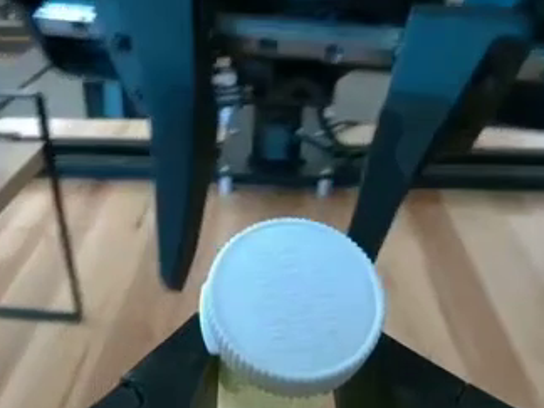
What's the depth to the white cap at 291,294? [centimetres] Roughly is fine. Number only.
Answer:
9
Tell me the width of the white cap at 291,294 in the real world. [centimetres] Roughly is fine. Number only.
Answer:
3
